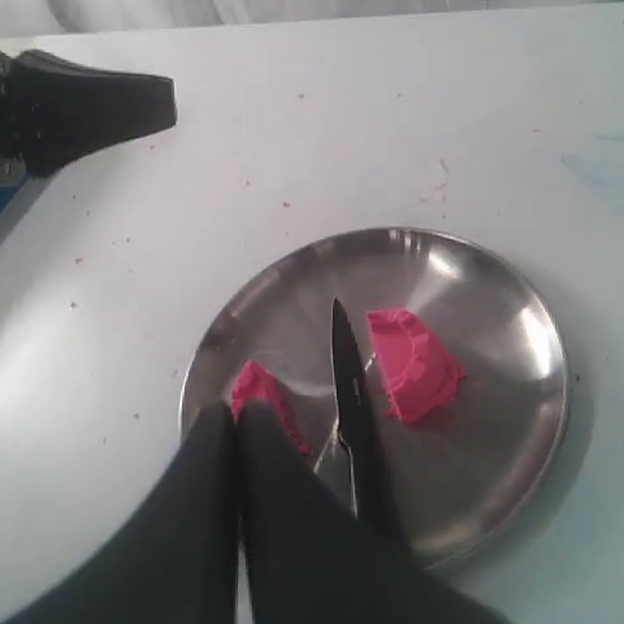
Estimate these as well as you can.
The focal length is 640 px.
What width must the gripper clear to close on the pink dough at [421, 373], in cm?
About 4.1 centimetres
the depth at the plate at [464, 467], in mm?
About 379 millimetres
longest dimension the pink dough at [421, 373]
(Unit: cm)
About 6.5 centimetres
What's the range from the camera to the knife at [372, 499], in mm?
About 390 millimetres
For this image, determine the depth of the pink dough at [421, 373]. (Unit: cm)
About 40.5 centimetres
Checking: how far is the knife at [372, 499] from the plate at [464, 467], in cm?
About 5.7 centimetres
